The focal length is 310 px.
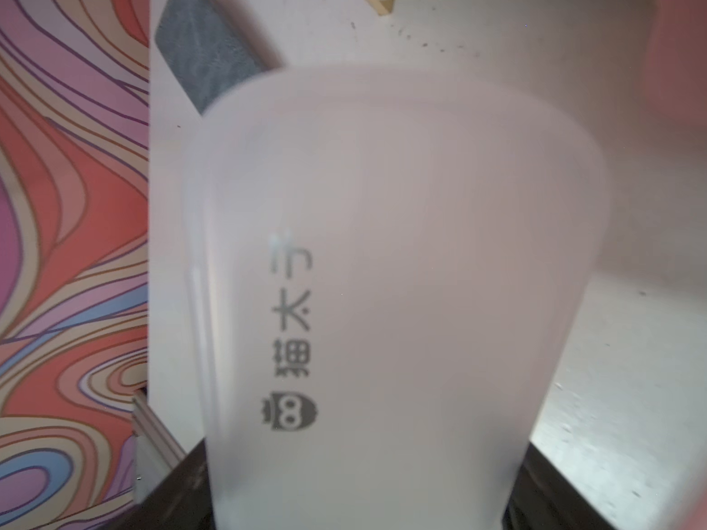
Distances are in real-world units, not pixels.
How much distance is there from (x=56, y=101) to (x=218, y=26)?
266mm

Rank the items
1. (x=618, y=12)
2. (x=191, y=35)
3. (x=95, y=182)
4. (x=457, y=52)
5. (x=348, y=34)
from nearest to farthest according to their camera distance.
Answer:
(x=618, y=12), (x=457, y=52), (x=348, y=34), (x=191, y=35), (x=95, y=182)

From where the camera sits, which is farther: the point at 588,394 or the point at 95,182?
the point at 95,182

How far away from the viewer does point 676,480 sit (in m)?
0.124

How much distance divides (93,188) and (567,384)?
0.542m

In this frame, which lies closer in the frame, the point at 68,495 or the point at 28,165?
the point at 28,165

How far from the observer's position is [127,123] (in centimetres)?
42.6

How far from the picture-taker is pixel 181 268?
383 millimetres

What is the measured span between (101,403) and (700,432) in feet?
2.175

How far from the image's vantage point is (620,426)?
0.135 metres

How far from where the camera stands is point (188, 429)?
416 mm

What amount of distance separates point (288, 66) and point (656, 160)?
0.788ft

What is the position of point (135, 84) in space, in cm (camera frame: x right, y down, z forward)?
(-28.9, -22.5, 42.5)

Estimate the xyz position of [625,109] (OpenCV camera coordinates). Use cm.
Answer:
(11.8, -6.3, 12.5)

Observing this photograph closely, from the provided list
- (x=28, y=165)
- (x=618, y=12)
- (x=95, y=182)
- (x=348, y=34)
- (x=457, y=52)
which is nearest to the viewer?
(x=618, y=12)

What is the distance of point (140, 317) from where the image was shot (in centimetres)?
49.9

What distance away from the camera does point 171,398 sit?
438 millimetres

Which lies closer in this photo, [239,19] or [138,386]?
[239,19]

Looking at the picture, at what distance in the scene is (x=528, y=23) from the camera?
0.473 ft

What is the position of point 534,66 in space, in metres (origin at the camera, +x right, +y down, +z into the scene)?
(0.089, -0.090, 0.144)

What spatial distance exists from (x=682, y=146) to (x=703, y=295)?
5.7cm

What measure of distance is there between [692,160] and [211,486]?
190 mm

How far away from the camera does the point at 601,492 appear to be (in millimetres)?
141
